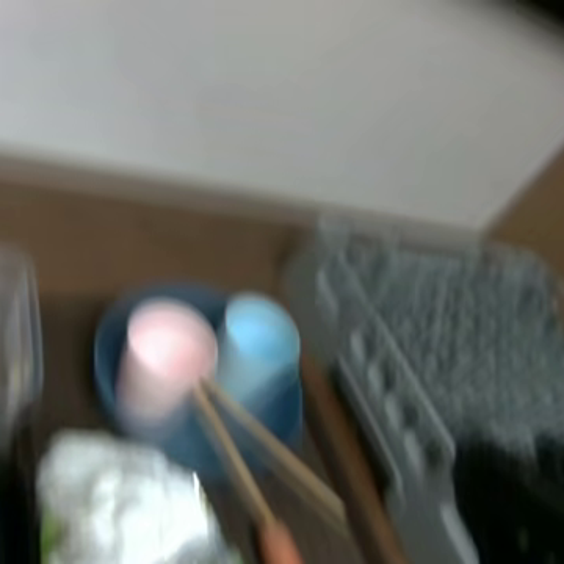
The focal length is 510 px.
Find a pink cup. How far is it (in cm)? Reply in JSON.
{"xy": [171, 350], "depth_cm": 42.9}
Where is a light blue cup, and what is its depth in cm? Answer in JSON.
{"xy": [257, 334], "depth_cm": 49.3}
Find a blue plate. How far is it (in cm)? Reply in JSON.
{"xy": [185, 445], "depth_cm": 45.1}
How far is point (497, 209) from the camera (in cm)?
104.8
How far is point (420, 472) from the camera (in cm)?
47.1
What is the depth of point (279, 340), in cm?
48.7
